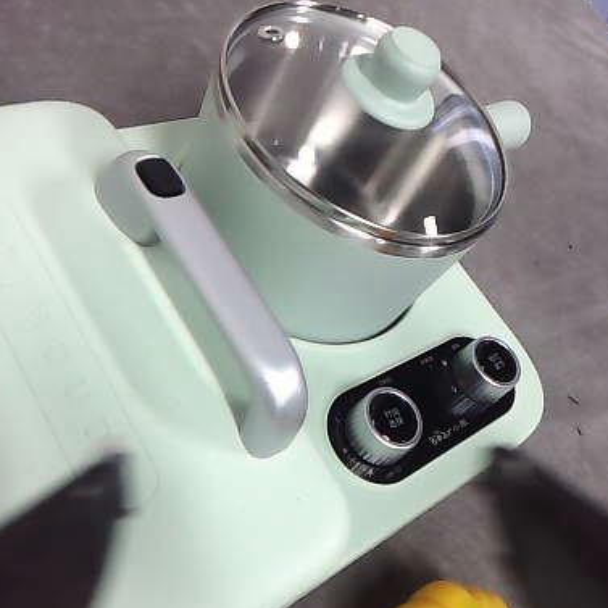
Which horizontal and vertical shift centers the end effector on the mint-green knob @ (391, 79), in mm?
Just 36 millimetres right and 46 millimetres up.
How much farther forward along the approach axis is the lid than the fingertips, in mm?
Close to 237 millimetres.
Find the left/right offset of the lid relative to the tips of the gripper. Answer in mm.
17 millimetres right or so.
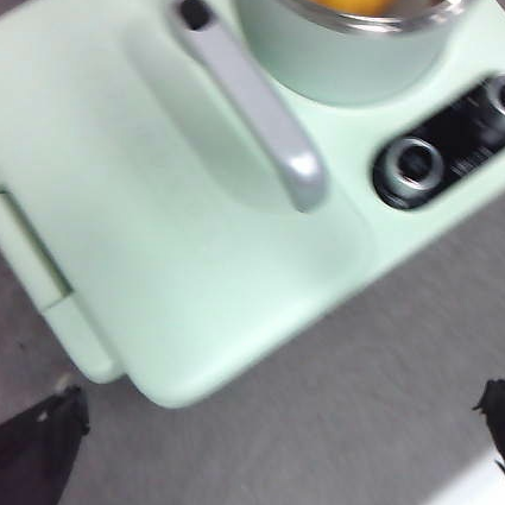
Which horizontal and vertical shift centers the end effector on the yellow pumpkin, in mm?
Just 38 millimetres right and 103 millimetres up.
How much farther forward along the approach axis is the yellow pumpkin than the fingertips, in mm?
Close to 226 millimetres.
